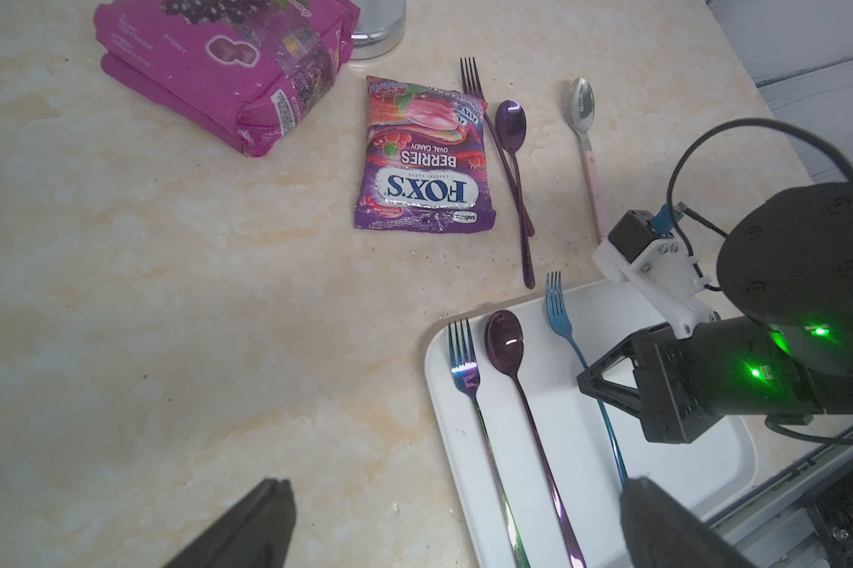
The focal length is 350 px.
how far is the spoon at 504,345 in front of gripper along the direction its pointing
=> roughly 7.1 in
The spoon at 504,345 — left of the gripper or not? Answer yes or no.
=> no
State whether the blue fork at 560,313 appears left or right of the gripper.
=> right
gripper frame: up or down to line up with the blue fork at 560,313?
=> down
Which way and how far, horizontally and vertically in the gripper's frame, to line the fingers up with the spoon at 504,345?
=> right by 2.1 in / down by 3.6 in
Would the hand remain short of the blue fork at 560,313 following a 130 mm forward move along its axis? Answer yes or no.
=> yes
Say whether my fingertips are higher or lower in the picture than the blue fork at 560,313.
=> lower
